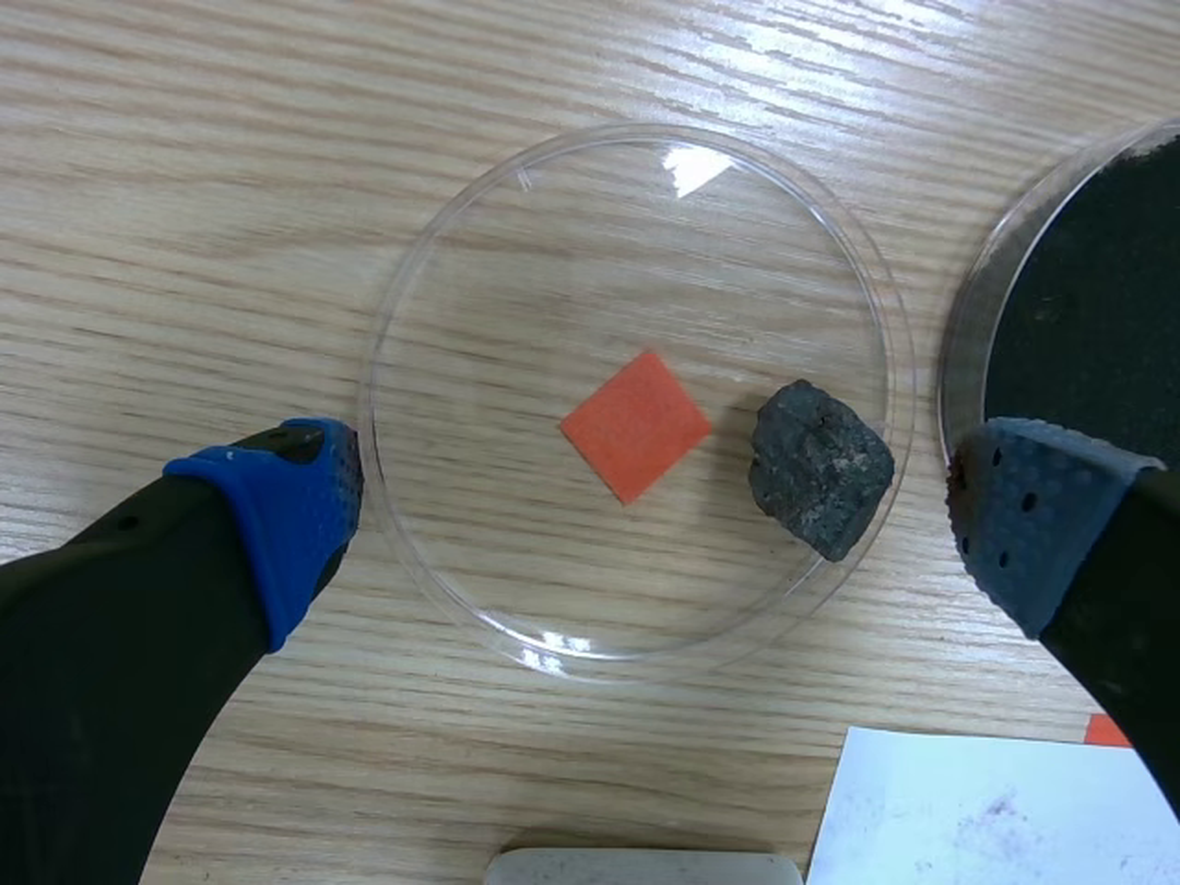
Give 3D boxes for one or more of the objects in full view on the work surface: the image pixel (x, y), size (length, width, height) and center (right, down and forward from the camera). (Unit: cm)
gray plastic object: [1029, 500]; [2.6, 0.5, 5.8]; [5.5, 0.8, 10.8] cm

